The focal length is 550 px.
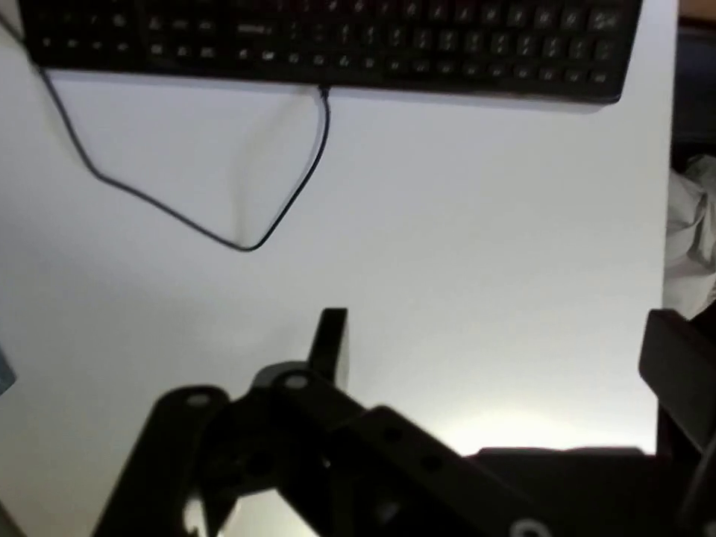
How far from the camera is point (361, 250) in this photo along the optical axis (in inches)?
19.72

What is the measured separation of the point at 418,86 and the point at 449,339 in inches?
9.72

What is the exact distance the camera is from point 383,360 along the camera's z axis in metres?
0.558

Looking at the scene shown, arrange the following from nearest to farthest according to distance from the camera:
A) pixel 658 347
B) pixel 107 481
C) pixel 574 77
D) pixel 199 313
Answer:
1. pixel 658 347
2. pixel 574 77
3. pixel 199 313
4. pixel 107 481

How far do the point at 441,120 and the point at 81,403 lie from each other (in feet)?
1.637

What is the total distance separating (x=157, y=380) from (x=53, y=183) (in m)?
0.227

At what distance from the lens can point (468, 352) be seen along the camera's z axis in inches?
21.36

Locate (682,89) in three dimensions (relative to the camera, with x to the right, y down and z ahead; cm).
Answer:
(28.1, -15.5, 46.0)

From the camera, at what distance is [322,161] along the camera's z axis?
0.465m

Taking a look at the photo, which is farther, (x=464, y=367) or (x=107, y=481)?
(x=107, y=481)

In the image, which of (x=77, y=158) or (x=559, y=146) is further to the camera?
(x=77, y=158)

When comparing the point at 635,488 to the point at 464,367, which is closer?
the point at 635,488

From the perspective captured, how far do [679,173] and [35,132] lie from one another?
72.6 cm

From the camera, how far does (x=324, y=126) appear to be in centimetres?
44.9

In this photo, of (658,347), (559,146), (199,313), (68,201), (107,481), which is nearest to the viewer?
(658,347)

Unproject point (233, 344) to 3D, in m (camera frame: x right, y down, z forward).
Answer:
(-0.126, 0.077, 0.567)

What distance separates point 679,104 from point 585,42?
0.147 metres

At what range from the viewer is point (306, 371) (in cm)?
11.9

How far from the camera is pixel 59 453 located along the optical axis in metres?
0.671

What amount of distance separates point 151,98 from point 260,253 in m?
0.157

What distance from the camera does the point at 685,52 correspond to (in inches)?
17.52

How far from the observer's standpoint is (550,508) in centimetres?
8.0

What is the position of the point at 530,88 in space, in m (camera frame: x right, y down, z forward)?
(0.130, -0.135, 0.405)
